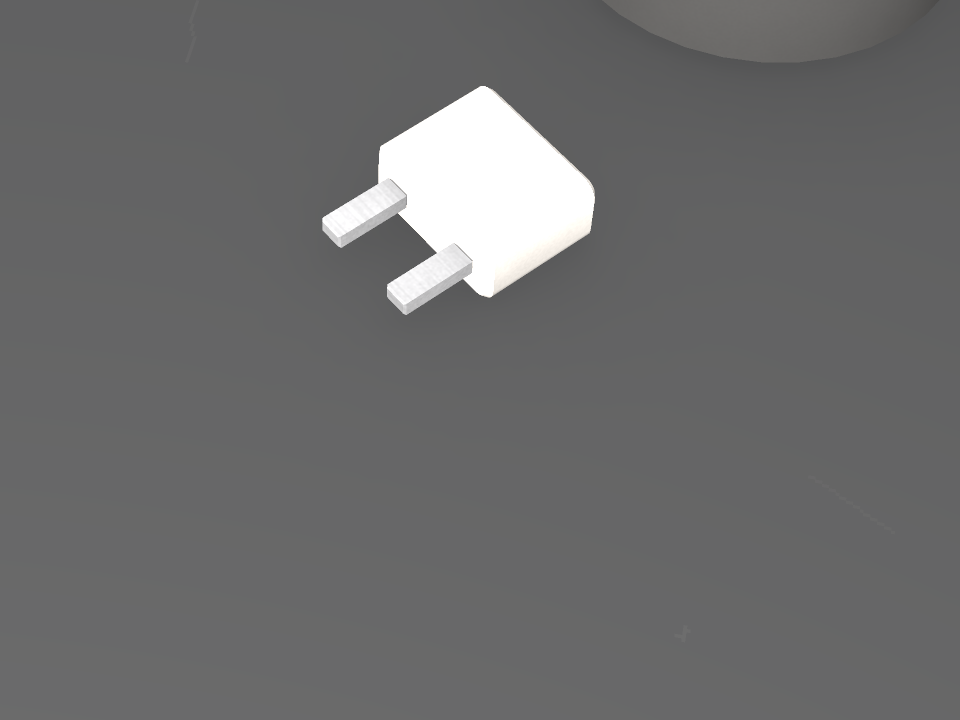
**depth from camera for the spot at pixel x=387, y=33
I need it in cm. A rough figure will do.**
Around 52 cm

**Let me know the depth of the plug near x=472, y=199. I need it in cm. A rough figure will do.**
Around 47 cm

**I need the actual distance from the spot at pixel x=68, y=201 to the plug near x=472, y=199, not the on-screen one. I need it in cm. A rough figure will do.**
Around 9 cm

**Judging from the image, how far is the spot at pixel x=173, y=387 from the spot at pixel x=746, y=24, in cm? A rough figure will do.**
Around 15 cm

